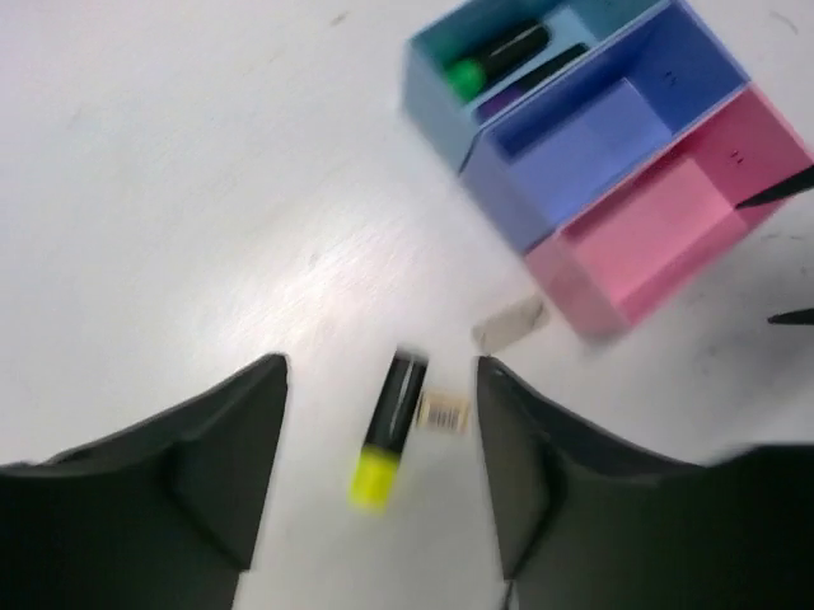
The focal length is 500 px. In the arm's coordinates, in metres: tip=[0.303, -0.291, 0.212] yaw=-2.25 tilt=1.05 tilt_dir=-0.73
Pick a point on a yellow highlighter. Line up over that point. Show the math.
Yellow highlighter: pixel (391, 422)
Where the gripper would land: (365, 379)
Error right in the image ≈ 0.016 m
Error up in the image ≈ -0.028 m
Image right, in the arm's axes = (cos(yaw), sin(yaw)) = (cos(-2.25), sin(-2.25)) = (-0.628, -0.778)
Image up, in the arm's axes = (-sin(yaw), cos(yaw)) = (0.778, -0.628)
Move = error right * image right + error up * image up = 0.016 * (-0.628, -0.778) + (-0.028) * (0.778, -0.628) = (-0.032, 0.005) m
New position = tip + move = (0.303, -0.291) + (-0.032, 0.005) = (0.271, -0.286) m
Distance to move = sqrt((-0.032)^2 + 0.005^2) = 0.032 m
Lined up before the move (within 0.02 m)? 0.032 >= 0.02, so no
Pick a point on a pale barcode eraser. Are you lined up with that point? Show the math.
Pale barcode eraser: pixel (445, 412)
Where the gripper would land: (365, 379)
Error right in the image ≈ 0.053 m
Error up in the image ≈ -0.021 m
Image right, in the arm's axes = (cos(yaw), sin(yaw)) = (cos(-2.25), sin(-2.25)) = (-0.628, -0.778)
Image up, in the arm's axes = (-sin(yaw), cos(yaw)) = (0.778, -0.628)
Move = error right * image right + error up * image up = 0.053 * (-0.628, -0.778) + (-0.021) * (0.778, -0.628) = (-0.050, -0.028) m
New position = tip + move = (0.303, -0.291) + (-0.050, -0.028) = (0.253, -0.319) m
Distance to move = sqrt((-0.050)^2 + (-0.028)^2) = 0.057 m
Lined up (within 0.02 m)? 0.057 >= 0.02, so no
